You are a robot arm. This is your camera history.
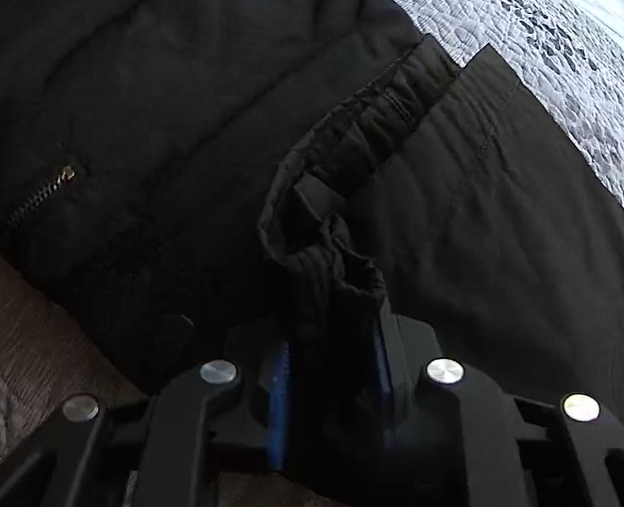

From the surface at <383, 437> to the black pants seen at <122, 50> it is 0.17 meters.
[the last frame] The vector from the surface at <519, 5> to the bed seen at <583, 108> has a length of 0.16 meters.
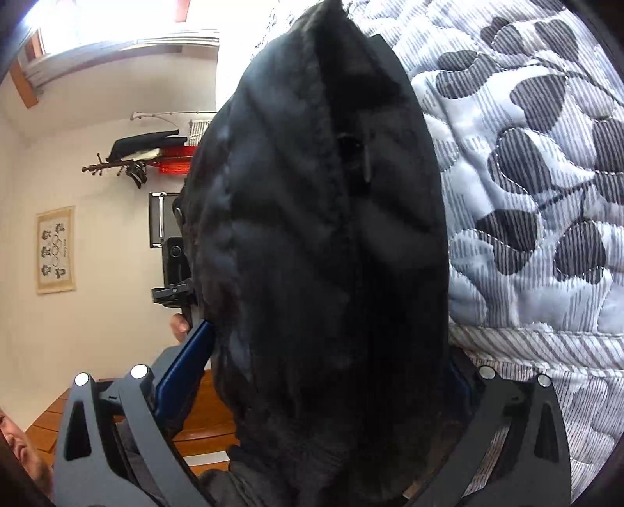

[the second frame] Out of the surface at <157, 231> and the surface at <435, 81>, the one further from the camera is the surface at <157, 231>.
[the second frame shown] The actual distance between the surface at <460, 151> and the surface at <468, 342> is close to 0.07 meters.
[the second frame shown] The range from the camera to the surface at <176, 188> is 2.09 meters.
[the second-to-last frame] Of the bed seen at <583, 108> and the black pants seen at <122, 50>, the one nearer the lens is the black pants.
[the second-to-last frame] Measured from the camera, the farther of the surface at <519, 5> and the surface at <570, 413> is the surface at <519, 5>.
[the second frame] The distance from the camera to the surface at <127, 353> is 1.71 meters.
